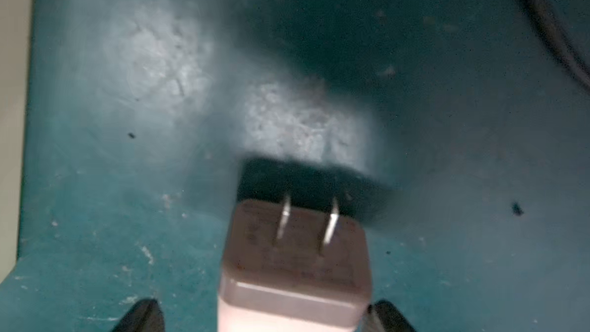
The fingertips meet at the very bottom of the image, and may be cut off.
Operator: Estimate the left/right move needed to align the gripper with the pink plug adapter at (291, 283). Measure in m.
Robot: 0.009 right
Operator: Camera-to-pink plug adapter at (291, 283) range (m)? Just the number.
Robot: 0.086
